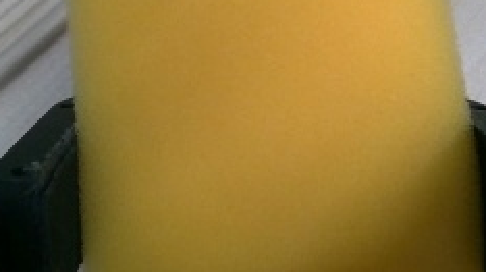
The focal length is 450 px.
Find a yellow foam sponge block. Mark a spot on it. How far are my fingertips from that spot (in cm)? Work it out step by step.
Where the fingertips would meet: at (265, 119), depth ≈ 11.4 cm
Yellow foam sponge block: at (268, 111), depth ≈ 7.6 cm
Forward = object depth − fingertip depth = 7.6 − 11.4 = -3.8 cm
Right of the fingertips ≈ -0.2 cm
Down from the fingertips ≈ -0.4 cm
Total distance = √(forward² + right² + down²) = √((-3.8)² + (-0.2)² + (-0.4)²) = 3.8 cm
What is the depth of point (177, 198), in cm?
7.5
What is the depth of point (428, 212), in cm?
7.7
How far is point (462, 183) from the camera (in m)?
0.080
